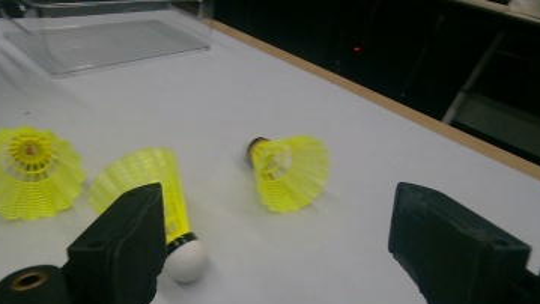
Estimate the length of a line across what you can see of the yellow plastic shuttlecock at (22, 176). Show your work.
Real size ≈ 6.0 cm
Edge pixels: (22, 127), (22, 217)
Size in the image = 217 - 127 = 90 px
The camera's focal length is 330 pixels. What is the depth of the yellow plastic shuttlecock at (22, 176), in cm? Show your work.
Distance = focal length × real size / size in the image = 330 × 6.0 / 90 = 22.0 cm
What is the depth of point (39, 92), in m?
0.35
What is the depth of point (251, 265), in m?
0.22
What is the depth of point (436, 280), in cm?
7.6
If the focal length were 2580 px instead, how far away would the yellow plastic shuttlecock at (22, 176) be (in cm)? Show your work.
Distance = focal length × real size / size in the image = 2580 × 6.0 / 90 = 172.0 cm
